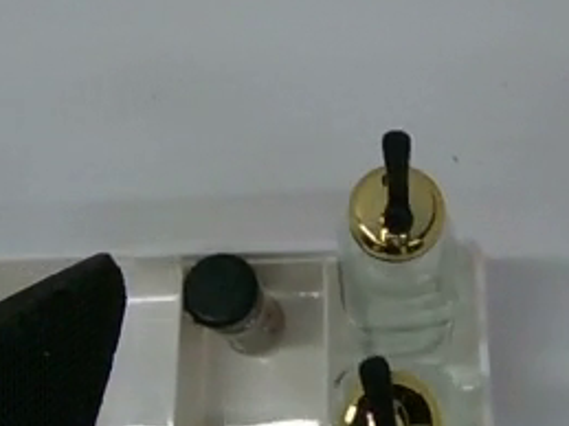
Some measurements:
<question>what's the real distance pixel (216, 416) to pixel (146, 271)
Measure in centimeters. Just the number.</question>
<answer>10.5</answer>
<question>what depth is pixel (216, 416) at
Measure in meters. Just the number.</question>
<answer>0.562</answer>
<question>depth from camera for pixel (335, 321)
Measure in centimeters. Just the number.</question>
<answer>56.0</answer>
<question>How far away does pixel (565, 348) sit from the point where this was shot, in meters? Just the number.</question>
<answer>0.537</answer>
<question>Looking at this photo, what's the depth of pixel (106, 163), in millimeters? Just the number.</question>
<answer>627</answer>
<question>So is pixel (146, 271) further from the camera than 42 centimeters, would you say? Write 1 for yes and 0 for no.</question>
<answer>1</answer>
